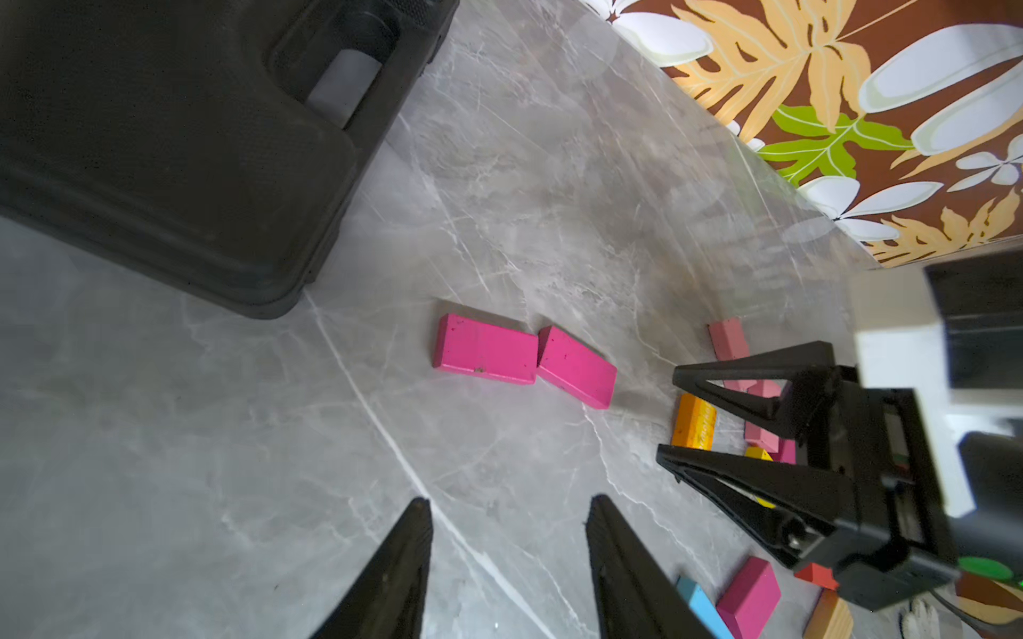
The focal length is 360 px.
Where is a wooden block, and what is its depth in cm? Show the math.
Pixel: (747, 604)
Edges: (729, 585), (771, 614)
Size in the image = √((771 - 729)² + (614 - 585)²) = 51 px
Physical size ≈ 3.9 cm
Distance from the camera = focal length · physical size / size in the image = 360 · 3.9 / 51 = 27.5 cm
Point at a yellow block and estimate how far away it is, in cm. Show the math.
Pixel: (698, 416)
Edges: (676, 418), (714, 426)
Size in the image = √((714 - 676)² + (426 - 418)²) = 39 px
Physical size ≈ 2.9 cm
Distance from the camera = focal length · physical size / size in the image = 360 · 2.9 / 39 = 26.8 cm
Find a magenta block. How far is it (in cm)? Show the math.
Pixel: (570, 367)
Edges: (562, 389), (587, 347)
Size in the image = √((587 - 562)² + (389 - 347)²) = 49 px
Physical size ≈ 3.2 cm
Distance from the camera = focal length · physical size / size in the image = 360 · 3.2 / 49 = 23.5 cm
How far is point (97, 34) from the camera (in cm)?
10.7
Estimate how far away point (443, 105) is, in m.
0.242
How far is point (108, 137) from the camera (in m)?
0.103
